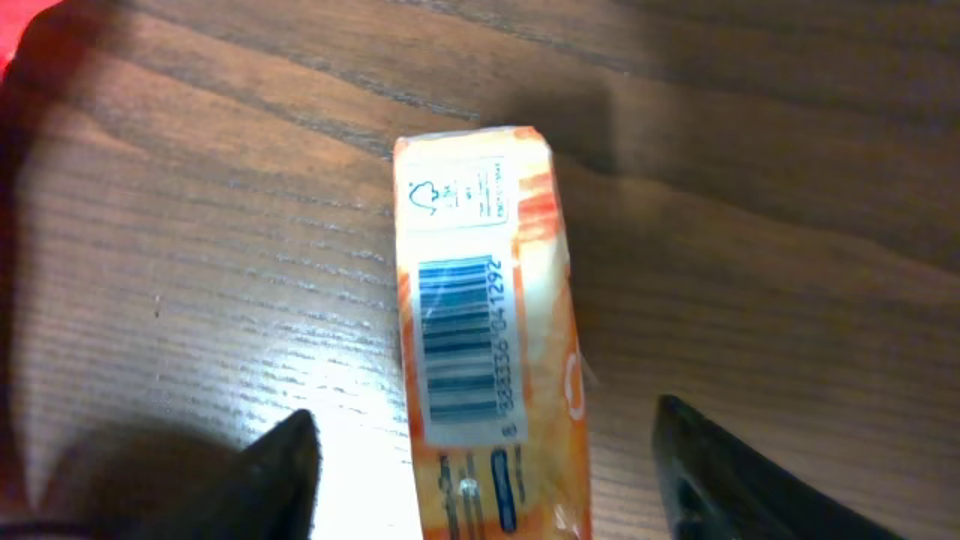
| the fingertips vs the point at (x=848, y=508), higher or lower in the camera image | higher |
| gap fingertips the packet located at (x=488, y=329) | 33 millimeters |
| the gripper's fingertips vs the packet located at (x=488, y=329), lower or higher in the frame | lower |
